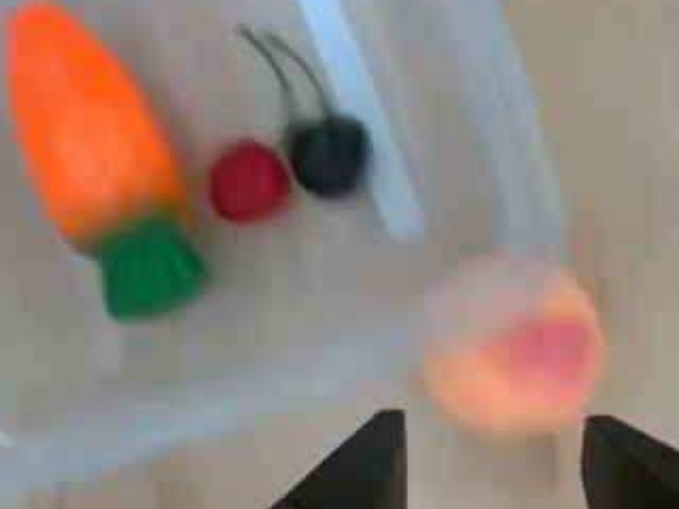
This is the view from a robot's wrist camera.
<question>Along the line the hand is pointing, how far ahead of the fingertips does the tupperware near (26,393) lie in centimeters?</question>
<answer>roughly 11.5 centimetres</answer>
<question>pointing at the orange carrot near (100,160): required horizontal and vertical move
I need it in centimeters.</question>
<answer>left: 9.5 centimetres; up: 3.4 centimetres</answer>
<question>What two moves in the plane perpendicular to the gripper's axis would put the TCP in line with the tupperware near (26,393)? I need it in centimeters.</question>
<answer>left: 14.6 centimetres; down: 4.8 centimetres</answer>
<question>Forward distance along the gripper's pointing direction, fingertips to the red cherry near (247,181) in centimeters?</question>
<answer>roughly 10.2 centimetres</answer>
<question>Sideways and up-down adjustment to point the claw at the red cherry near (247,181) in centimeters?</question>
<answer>left: 6.1 centimetres; up: 2.6 centimetres</answer>
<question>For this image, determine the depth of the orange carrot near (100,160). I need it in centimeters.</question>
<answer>roughly 18.0 centimetres</answer>
